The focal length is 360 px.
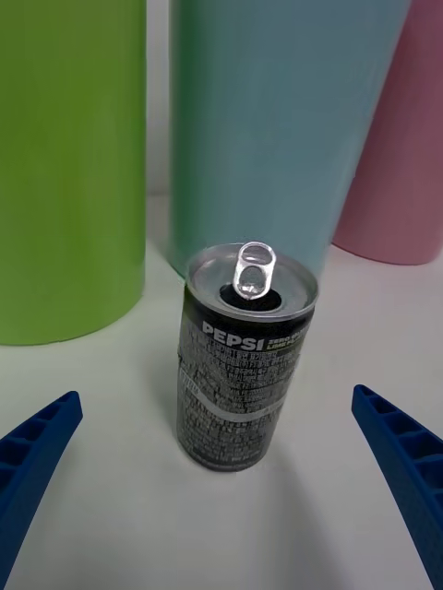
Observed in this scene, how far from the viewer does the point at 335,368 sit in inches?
9.95

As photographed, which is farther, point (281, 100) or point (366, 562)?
point (281, 100)

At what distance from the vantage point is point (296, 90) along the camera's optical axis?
21.3cm

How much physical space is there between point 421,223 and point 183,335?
12.21 inches

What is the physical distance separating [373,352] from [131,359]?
0.576ft

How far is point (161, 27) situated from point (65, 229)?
300 millimetres

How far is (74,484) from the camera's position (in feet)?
0.561

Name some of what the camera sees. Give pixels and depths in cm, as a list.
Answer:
- can [245,355]: 13.0 cm

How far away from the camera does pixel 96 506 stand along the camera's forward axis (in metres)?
0.163

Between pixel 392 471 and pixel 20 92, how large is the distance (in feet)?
0.679

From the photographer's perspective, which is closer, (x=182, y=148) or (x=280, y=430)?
(x=280, y=430)

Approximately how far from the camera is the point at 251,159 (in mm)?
240

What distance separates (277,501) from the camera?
0.171m

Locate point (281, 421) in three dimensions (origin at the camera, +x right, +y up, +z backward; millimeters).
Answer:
(35, -73, -210)

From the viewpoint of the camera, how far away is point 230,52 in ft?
0.683

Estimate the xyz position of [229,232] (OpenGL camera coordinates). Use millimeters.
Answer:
(7, 49, -276)

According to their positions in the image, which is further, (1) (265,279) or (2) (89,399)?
(2) (89,399)

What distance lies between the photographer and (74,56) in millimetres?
161
